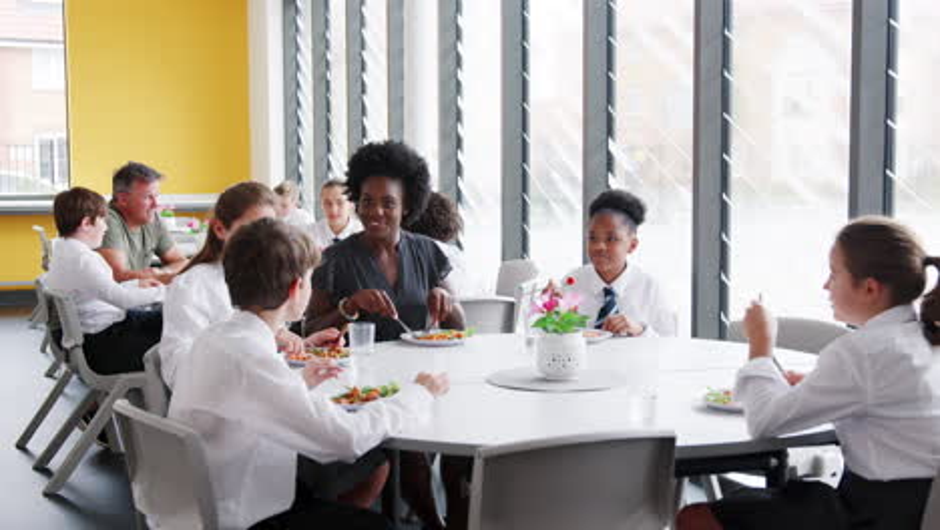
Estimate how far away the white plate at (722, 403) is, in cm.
209.2
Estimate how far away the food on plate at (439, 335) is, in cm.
307.3
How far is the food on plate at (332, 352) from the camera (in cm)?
272.5
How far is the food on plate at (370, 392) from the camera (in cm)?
216.7
